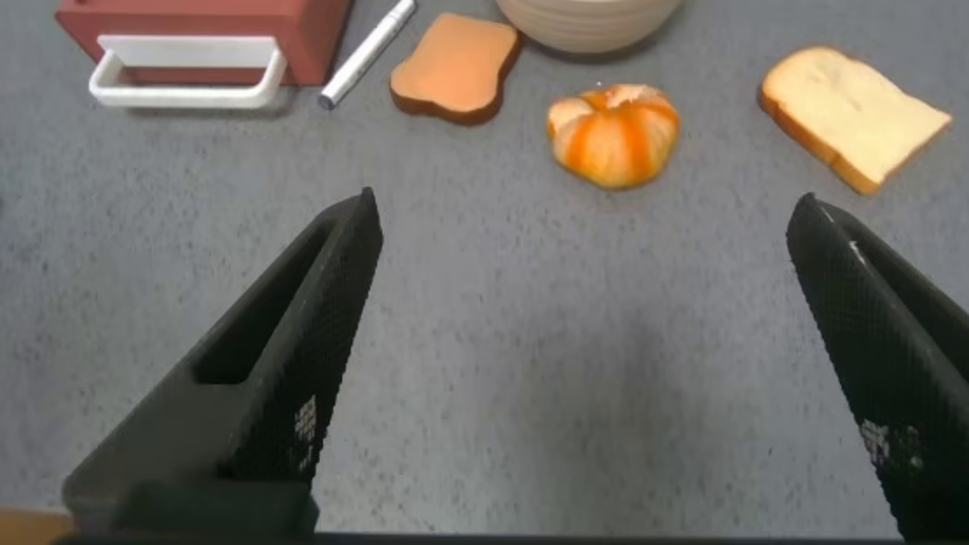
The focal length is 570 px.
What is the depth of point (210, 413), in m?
0.070
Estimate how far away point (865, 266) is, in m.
0.096
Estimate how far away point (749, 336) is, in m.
0.384
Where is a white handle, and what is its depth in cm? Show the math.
Pixel: (252, 53)
Edge pixels: (95, 71), (283, 73)
Apparent size = sqrt((283 - 95)**2 + (73 - 71)**2) = 188 px
Actual size ~ 15.5 cm
Distance = focal length * actual size / apparent size = 570 * 15.5 / 188 = 47.0 cm
